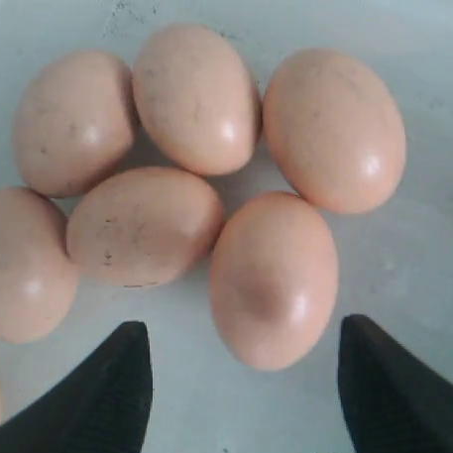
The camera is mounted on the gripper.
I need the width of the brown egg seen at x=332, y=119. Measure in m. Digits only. 0.043
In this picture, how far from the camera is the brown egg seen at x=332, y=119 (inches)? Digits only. 5.8
